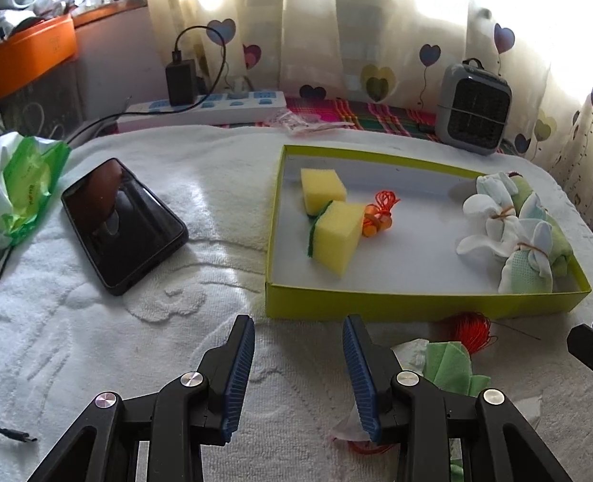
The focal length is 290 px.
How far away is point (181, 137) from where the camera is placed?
1.062 ft

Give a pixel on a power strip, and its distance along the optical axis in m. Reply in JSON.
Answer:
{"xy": [206, 106], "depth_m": 0.371}

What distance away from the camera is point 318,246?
0.610 feet

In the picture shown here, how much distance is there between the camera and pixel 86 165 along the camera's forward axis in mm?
271

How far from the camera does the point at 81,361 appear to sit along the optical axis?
0.450 feet

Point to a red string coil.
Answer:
[471,330]

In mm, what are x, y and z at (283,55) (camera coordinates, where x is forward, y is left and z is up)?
(399, 21, 293)

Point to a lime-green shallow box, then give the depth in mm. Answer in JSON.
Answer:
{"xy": [393, 304], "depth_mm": 153}

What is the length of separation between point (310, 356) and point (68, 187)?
0.280 m

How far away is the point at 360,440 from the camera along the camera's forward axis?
11.7cm

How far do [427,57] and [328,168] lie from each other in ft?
1.124

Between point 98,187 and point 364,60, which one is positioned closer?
point 98,187

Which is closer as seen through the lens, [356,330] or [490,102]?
[356,330]

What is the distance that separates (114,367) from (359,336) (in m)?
0.144

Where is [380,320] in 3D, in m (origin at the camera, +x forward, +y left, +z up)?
(0.168, -0.051, -0.048)

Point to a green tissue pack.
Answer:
(20, 189)

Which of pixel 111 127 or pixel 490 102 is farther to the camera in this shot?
pixel 111 127

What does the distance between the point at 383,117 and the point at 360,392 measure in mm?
457

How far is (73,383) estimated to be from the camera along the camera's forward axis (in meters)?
0.126

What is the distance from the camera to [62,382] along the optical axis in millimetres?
124

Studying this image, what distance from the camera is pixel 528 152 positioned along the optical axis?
1.642 ft

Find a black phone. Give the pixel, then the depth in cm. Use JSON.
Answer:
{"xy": [121, 223], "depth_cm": 20.4}
